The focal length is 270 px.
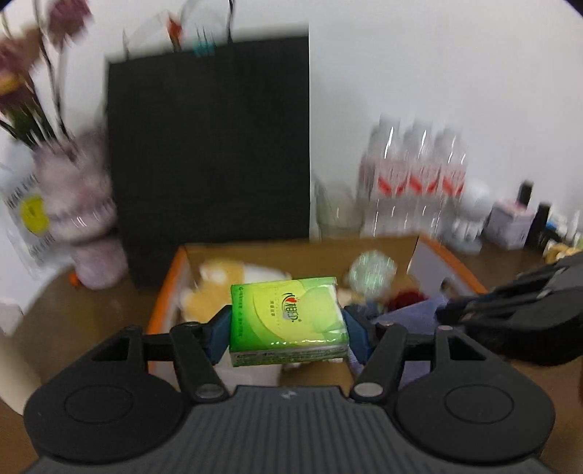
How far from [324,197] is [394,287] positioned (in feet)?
0.589

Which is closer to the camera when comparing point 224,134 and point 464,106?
point 224,134

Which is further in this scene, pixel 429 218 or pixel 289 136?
pixel 429 218

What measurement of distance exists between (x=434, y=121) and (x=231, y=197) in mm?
373

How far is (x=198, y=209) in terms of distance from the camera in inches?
12.65

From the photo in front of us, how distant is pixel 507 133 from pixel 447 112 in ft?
0.618

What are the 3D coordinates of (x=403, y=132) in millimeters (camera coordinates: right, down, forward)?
(190, -188, 400)

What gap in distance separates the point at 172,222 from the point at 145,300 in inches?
4.83

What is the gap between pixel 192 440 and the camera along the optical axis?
42 millimetres

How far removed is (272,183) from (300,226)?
6.5 cm

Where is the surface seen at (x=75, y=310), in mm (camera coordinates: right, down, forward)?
(-327, 101, 309)

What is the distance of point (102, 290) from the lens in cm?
35.5

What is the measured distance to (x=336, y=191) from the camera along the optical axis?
443 millimetres

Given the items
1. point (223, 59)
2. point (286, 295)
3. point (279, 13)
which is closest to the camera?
point (286, 295)

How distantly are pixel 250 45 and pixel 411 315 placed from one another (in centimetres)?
34.8

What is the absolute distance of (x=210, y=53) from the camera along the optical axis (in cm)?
24.4

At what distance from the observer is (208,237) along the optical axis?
33.8 centimetres

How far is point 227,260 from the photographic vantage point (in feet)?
1.081

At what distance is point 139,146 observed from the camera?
0.903 ft

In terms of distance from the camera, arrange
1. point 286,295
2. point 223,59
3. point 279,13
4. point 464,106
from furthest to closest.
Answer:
point 464,106
point 279,13
point 223,59
point 286,295

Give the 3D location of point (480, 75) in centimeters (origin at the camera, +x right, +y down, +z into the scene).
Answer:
(36.4, -32.4, 34.8)

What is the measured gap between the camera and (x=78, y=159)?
265mm

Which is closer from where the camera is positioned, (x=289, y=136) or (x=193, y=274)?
(x=289, y=136)
